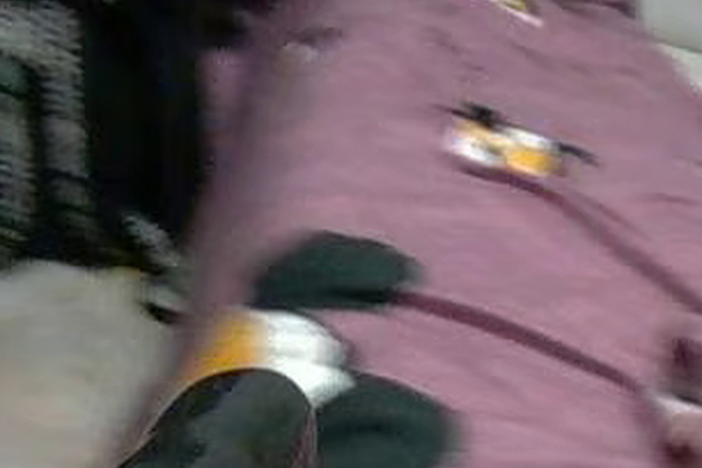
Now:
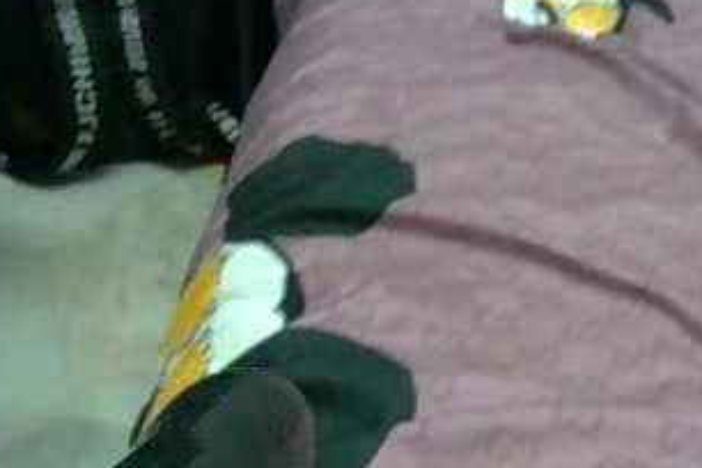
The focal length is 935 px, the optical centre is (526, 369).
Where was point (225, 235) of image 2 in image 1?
[246, 304]
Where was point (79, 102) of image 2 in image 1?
[0, 197]
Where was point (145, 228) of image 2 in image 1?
[56, 322]
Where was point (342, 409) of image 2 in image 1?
[399, 438]
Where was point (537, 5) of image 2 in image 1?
[486, 146]
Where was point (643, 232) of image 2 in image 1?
[604, 326]
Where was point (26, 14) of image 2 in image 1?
out of view
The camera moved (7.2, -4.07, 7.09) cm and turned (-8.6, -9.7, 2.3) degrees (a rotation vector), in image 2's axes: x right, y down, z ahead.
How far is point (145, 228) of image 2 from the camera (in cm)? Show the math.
Same point in image 1: (56, 322)
Lens distortion: small
Corrected for the turn = (56, 322) rotated by (8.6, 9.7, -2.3) degrees = (230, 202)
Shift in x = 230 - 145 = 85 px
Pixels from centre = 230 - 526 = -296 px
Depth = (focal length × move right - pixels from centre × move ahead) / shift = (935 × 7.2 - (-296) × 7.09) / 85 = (6732 - (-2098.64)) / 85 = 8830.64 / 85 = 103.9 cm
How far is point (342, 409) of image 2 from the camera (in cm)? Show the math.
Same point in image 1: (399, 438)
Lens distortion: small
Corrected for the turn = (399, 438) rotated by (8.6, 9.7, -2.3) degrees = (558, 299)
Shift in x = 558 - 342 = 216 px
Pixels from centre = 558 - 526 = 32 px
Depth = (focal length × move right - pixels from centre × move ahead) / shift = (935 × 7.2 - 32 × 7.09) / 216 = (6732 - 226.88) / 216 = 6505.12 / 216 = 30.1 cm
